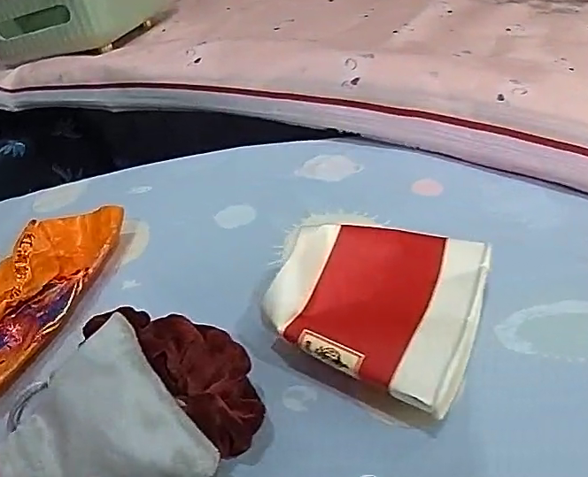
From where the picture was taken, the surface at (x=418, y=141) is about 35.7 centimeters away.
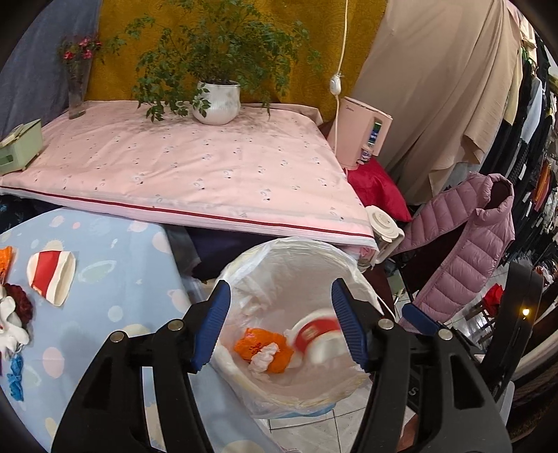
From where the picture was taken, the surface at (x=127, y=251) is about 27.2 centimeters away.
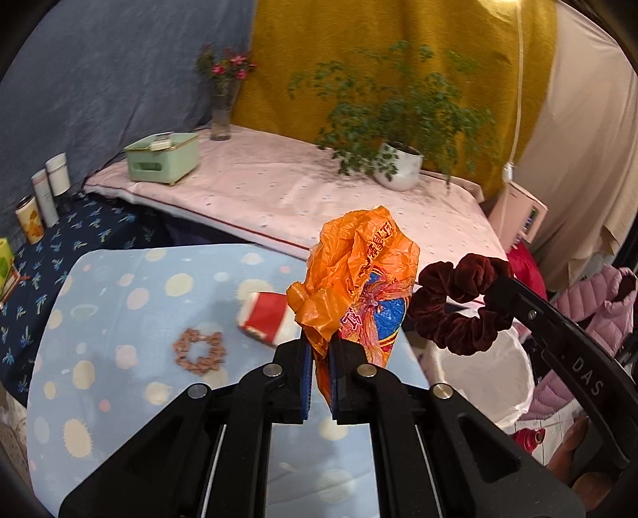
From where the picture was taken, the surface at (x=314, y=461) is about 21.5 centimeters away.
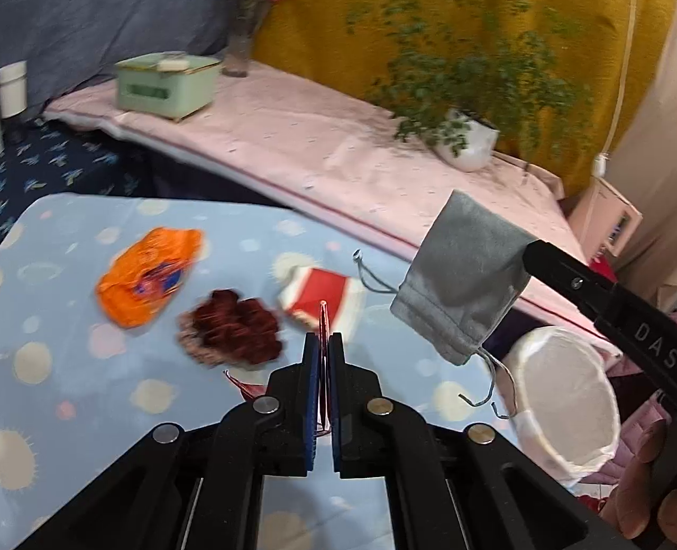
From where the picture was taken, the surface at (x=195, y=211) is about 42.8 centimeters away.
